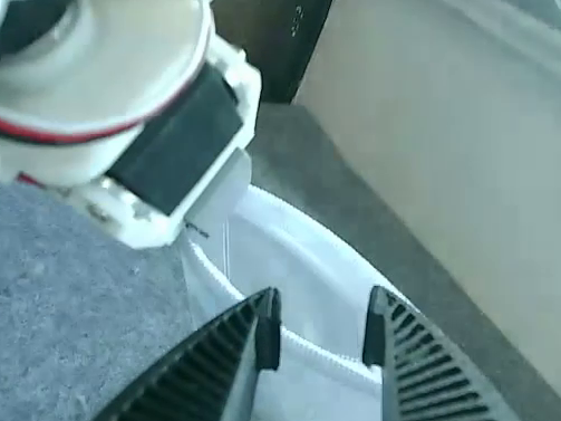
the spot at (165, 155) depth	11.6 cm
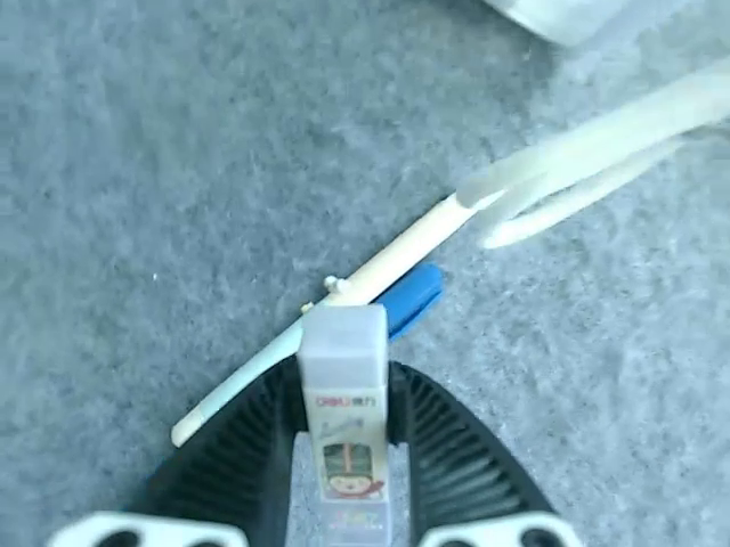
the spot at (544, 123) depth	20.7 cm
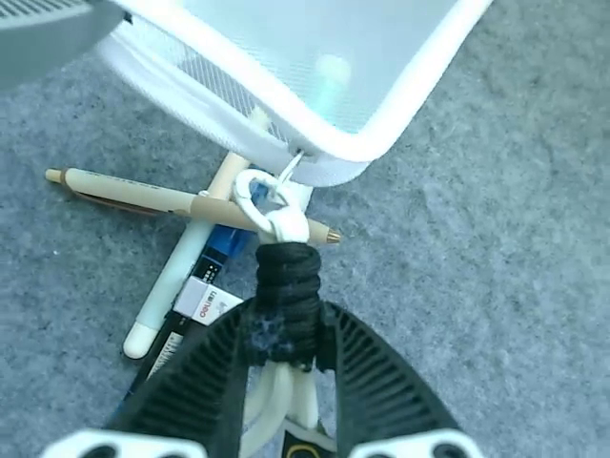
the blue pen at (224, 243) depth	20.0 cm
